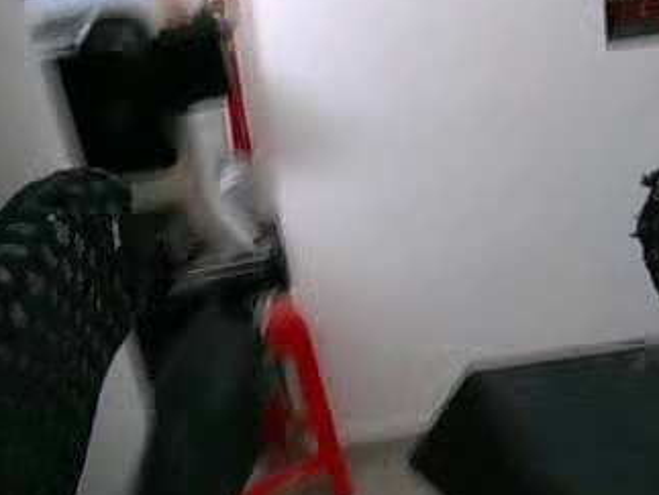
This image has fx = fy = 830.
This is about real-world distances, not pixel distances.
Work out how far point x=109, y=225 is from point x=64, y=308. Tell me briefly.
approx 0.014 meters
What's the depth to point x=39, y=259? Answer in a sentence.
The camera is 0.077 meters from point x=39, y=259.
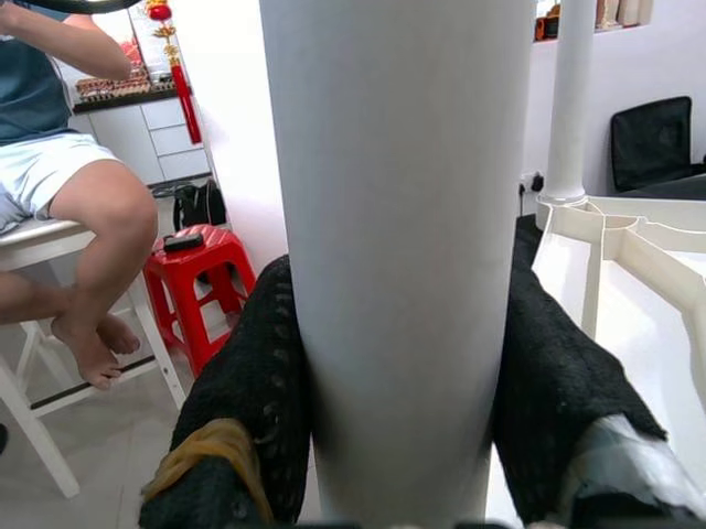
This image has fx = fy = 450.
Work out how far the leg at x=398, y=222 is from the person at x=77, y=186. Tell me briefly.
approx 1.054 meters
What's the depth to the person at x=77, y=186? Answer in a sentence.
The camera is 0.921 meters from the person at x=77, y=186.
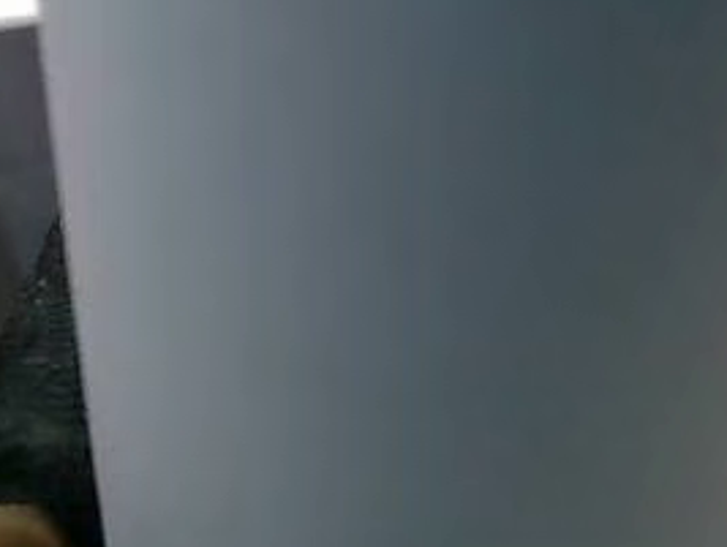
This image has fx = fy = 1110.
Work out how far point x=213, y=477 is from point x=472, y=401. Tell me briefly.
approx 0.016 meters
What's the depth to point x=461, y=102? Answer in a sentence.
The camera is 0.046 meters from point x=461, y=102.
